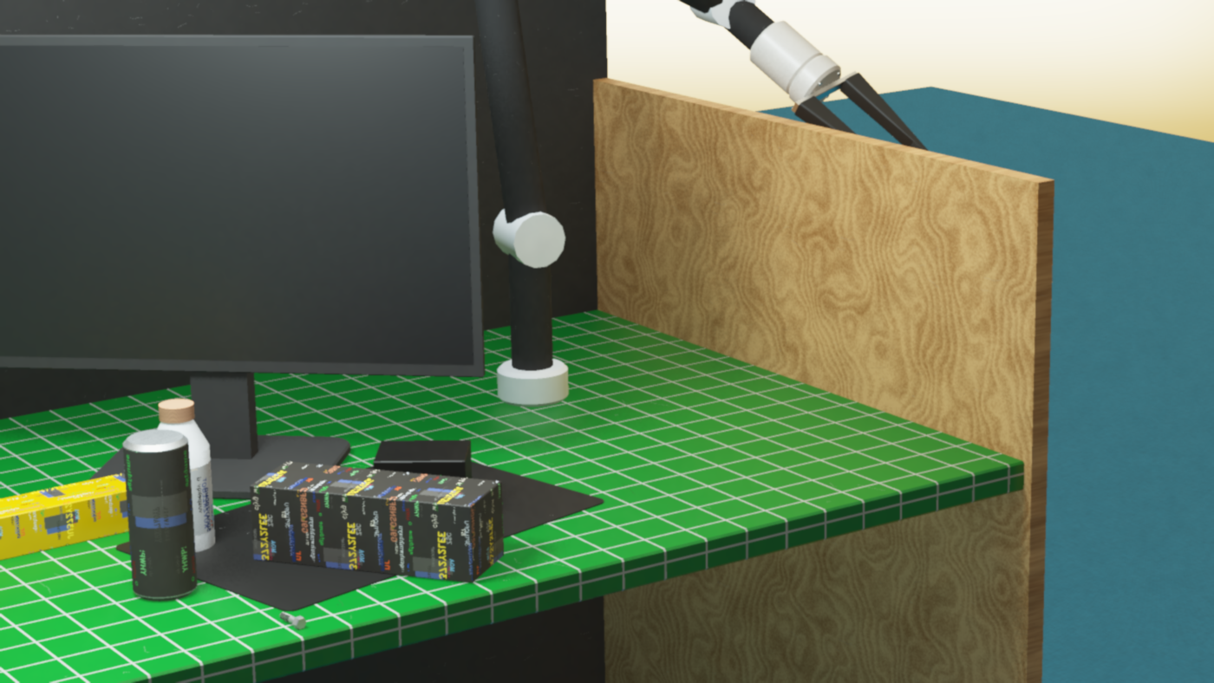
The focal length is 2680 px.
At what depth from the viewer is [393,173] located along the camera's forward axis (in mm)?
2434

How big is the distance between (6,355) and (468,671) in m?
0.80

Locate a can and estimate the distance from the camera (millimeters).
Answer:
[159,515], 2181 millimeters

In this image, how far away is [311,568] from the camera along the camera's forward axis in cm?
227.1

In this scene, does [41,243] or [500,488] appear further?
[41,243]

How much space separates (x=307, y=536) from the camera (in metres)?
2.27

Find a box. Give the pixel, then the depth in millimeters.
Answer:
[377,521], 2243 millimeters

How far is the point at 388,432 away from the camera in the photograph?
2.65m

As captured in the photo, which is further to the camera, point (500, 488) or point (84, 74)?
point (84, 74)

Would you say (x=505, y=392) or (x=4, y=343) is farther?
(x=505, y=392)

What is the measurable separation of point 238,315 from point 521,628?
78.3cm

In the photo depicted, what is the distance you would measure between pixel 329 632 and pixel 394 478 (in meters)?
0.20

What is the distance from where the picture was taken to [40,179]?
8.143 ft

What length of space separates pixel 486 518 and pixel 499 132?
552mm

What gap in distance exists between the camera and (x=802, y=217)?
275.1 centimetres

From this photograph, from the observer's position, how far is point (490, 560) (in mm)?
2262

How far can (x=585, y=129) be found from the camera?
9.994 ft

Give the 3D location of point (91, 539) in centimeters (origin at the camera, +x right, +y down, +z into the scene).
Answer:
(-45.2, 17.4, 235.5)

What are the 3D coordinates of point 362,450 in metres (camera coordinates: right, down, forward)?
(-0.237, 0.105, 2.597)
